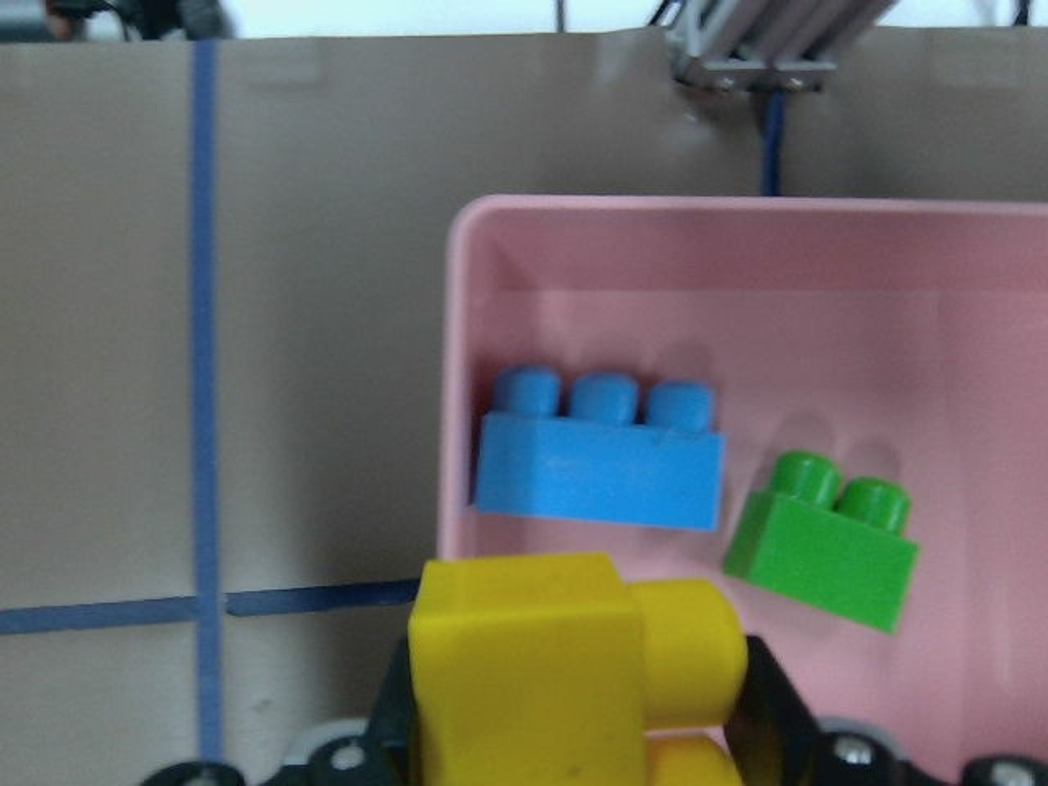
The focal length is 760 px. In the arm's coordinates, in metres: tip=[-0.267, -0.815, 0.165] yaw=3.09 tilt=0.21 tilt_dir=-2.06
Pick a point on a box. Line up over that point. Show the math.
Box: pixel (868, 334)
Going straight down, the gripper lands at: (587, 668)
Offset right in the picture ≈ 0.154 m
Offset up in the picture ≈ 0.097 m
Picture right, in the arm's axes = (cos(yaw), sin(yaw)) = (cos(3.09), sin(3.09)) = (-0.999, 0.052)
Picture up, in the arm's axes = (-sin(yaw), cos(yaw)) = (-0.052, -0.999)
Move = offset right × picture right + offset up × picture up = 0.154 × (-0.999, 0.052) + 0.097 × (-0.052, -0.999) = (-0.159, -0.089) m
New position = tip + move = (-0.267, -0.815) + (-0.159, -0.089) = (-0.426, -0.904) m
Distance to move = √((-0.159)² + (-0.089)²) = 0.182 m
Lined up before moving (within 0.02 m)? 0.182 ≥ 0.02, so no
